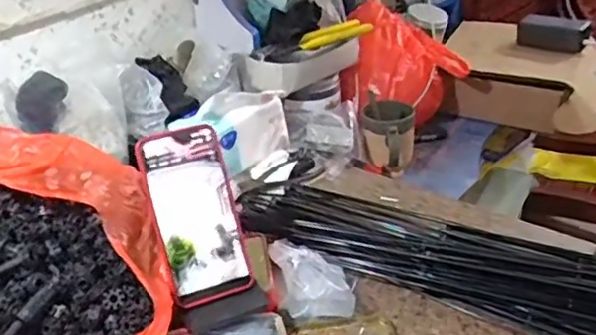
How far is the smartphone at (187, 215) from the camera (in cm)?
57.8
